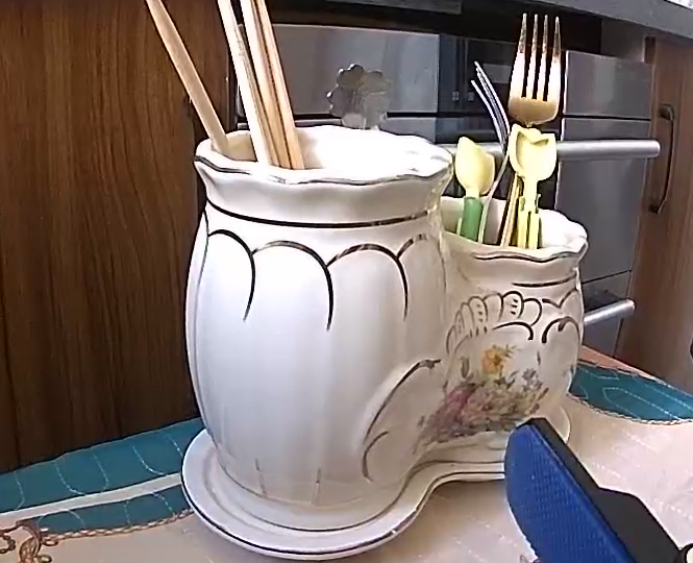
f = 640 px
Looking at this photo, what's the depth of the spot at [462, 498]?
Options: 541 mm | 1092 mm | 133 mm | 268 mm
268 mm
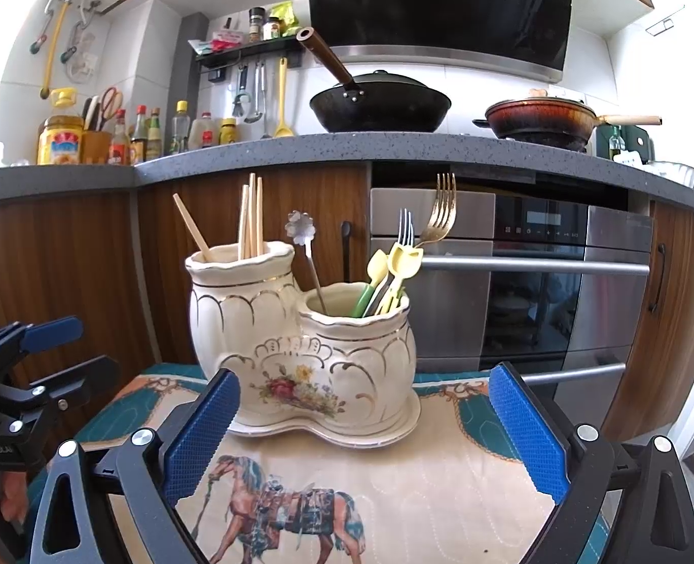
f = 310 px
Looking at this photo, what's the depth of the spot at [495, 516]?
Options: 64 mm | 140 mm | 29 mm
140 mm
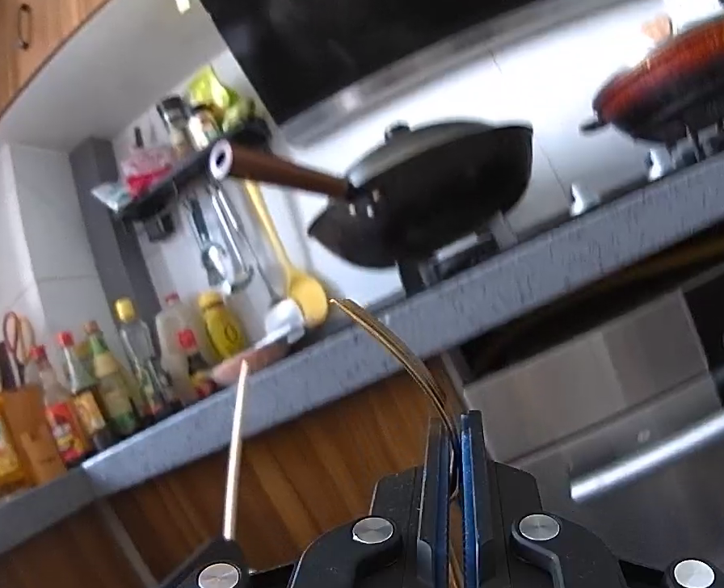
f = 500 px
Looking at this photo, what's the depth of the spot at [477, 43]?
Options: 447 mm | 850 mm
850 mm
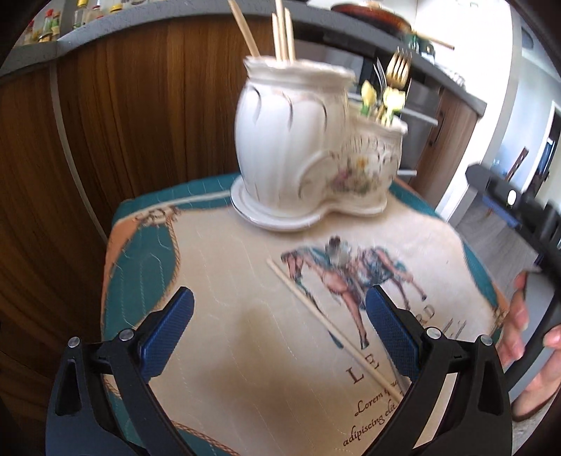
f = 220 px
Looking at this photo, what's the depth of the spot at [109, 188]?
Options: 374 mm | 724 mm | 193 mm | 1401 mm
374 mm
